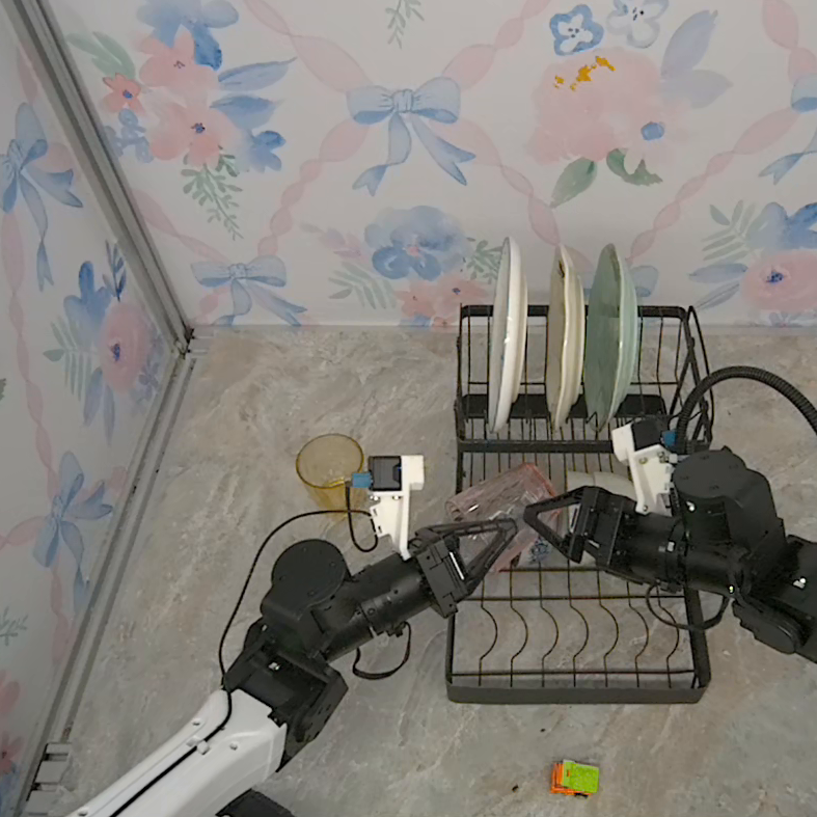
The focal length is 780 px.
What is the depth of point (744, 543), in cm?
58.4
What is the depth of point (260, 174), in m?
1.050
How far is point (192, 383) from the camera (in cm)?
118.2
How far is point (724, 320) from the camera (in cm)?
124.8
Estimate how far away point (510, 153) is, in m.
1.036
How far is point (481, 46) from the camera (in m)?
0.930
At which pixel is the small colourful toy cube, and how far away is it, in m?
(567, 777), 0.793 m
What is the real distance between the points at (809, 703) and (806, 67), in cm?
75.1
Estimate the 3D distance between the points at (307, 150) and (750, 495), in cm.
75.9
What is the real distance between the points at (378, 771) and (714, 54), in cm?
90.7
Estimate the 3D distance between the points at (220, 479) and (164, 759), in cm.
57.3
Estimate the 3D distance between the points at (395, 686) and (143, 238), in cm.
71.9
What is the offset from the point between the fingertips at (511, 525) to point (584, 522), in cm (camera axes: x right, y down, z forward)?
6.2, -1.2, -6.2
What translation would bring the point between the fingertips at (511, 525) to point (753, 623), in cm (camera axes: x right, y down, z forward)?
18.1, 5.3, -13.9
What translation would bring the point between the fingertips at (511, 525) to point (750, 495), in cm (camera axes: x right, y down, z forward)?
17.5, -4.4, -15.1
